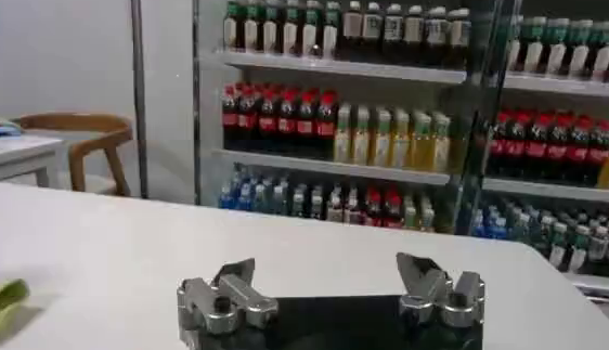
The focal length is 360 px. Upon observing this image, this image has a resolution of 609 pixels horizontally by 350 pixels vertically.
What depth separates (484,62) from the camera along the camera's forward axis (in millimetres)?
1097

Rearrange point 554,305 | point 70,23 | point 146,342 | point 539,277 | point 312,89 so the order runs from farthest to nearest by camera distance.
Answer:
point 70,23 → point 312,89 → point 539,277 → point 554,305 → point 146,342

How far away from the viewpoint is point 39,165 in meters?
1.058

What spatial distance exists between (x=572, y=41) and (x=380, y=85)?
2.329 feet

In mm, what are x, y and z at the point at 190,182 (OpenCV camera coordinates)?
(-666, 46, 2123)

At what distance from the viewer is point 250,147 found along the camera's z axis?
4.656ft

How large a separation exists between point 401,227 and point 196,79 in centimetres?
91.1

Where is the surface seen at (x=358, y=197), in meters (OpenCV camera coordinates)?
(0.220, 0.094, 1.463)

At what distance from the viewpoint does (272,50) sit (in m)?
1.327

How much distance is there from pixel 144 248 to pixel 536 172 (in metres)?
1.342

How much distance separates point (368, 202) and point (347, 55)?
549 millimetres

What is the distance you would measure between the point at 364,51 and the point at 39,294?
1.190m

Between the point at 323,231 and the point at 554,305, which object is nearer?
the point at 554,305

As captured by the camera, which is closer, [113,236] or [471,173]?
[113,236]

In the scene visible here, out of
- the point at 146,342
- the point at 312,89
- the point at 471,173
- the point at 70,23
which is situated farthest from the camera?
the point at 70,23

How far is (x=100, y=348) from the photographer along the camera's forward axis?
31.9 centimetres

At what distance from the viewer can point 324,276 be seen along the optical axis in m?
0.457

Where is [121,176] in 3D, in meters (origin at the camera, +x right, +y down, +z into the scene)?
(-0.816, 0.006, 1.634)

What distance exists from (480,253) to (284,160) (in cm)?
89.3

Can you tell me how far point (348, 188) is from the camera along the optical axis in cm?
153.9

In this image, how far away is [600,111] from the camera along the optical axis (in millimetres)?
1475

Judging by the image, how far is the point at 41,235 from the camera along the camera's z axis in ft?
1.691

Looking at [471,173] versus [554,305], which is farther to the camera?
[471,173]
